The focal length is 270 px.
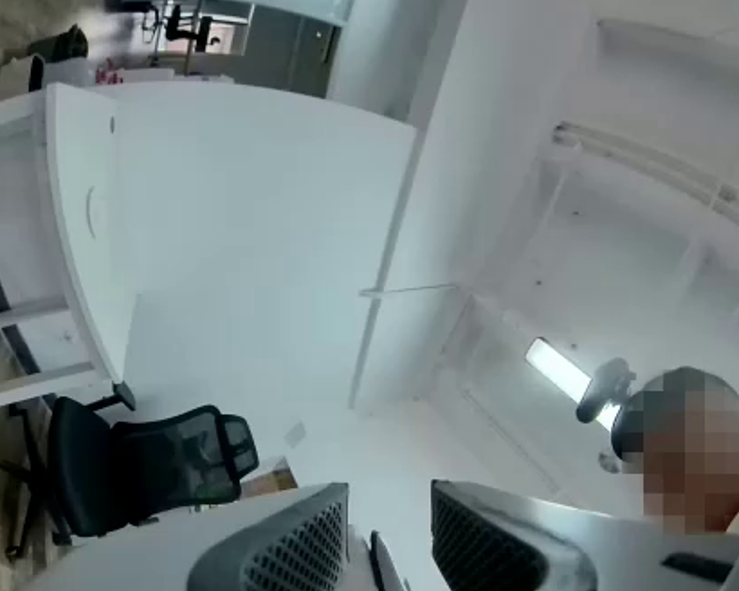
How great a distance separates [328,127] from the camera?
1.284 metres

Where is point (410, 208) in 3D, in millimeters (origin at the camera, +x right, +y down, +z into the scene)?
(249, -559, 1709)

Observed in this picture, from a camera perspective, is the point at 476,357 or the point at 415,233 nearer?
the point at 415,233

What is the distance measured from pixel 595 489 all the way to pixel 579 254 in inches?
81.21

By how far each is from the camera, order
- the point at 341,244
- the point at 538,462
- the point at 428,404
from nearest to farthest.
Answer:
the point at 341,244
the point at 538,462
the point at 428,404

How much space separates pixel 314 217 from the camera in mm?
1488

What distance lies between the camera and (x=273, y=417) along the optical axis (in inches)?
81.07

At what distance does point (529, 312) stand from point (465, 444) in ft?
5.158

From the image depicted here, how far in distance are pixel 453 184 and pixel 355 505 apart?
102.40 inches

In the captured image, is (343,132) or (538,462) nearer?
(343,132)

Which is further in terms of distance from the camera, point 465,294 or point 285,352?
point 465,294

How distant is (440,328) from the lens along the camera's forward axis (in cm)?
257.1

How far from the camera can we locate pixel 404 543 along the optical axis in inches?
64.10

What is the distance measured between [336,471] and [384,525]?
24.89 inches

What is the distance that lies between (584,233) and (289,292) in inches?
91.87

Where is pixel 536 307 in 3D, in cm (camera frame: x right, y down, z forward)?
(151.6, 6.6, 222.3)

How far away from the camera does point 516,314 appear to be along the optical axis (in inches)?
91.12

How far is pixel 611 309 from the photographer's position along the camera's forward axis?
170.5cm

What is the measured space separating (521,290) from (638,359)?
117.4cm

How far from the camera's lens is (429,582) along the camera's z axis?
1.365 meters

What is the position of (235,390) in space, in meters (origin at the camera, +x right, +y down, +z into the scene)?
(-0.947, 0.628, 1.731)

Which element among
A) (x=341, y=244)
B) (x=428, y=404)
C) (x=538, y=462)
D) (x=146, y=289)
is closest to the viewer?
(x=146, y=289)

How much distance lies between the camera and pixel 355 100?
2.732m
